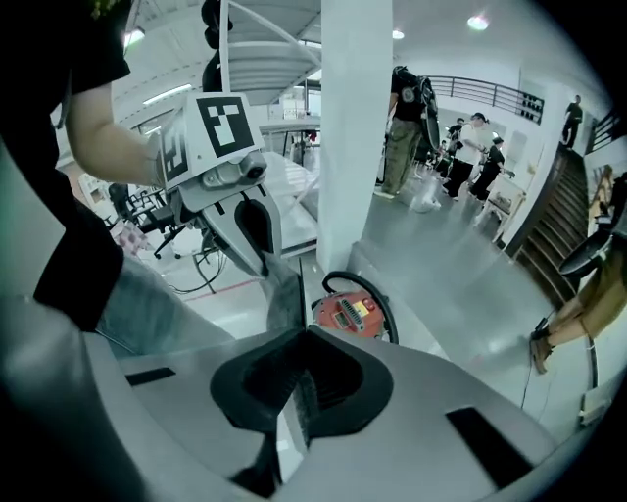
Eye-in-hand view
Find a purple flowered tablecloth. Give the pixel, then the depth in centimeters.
Not in this picture.
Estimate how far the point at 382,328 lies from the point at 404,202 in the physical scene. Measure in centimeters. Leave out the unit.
158.6
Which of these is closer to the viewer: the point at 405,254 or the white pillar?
white pillar
